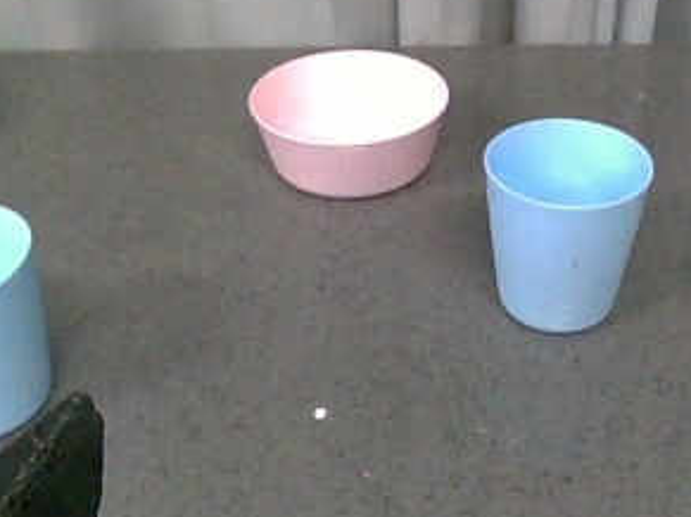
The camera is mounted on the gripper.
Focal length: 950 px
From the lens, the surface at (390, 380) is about 43.6 cm away.
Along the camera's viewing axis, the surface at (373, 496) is 38.3 cm out.
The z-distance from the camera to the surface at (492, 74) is 68.6 cm.
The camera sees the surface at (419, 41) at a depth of 73.2 cm.
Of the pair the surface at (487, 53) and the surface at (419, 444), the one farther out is the surface at (487, 53).
